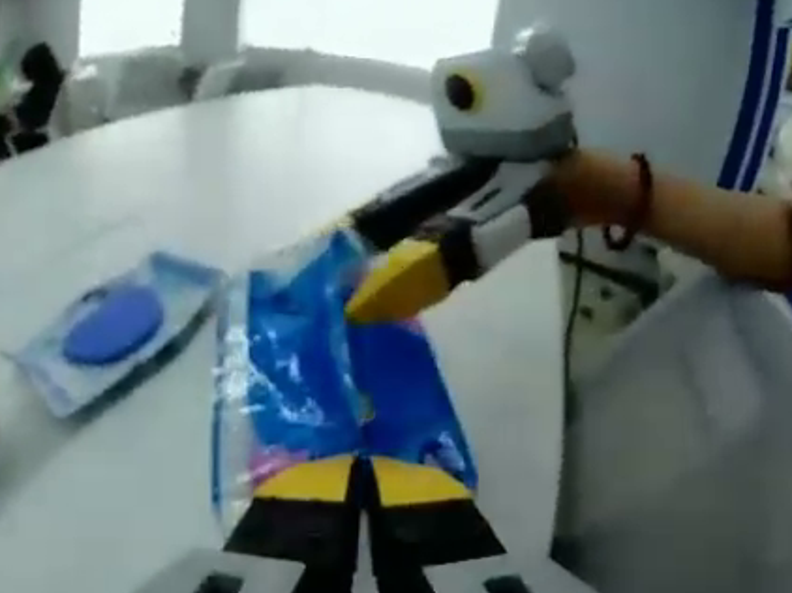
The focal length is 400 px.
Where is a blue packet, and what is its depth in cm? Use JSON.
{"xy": [312, 387], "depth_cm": 15.1}
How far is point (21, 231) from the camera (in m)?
0.414
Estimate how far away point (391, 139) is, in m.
1.013
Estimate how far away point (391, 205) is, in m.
0.228
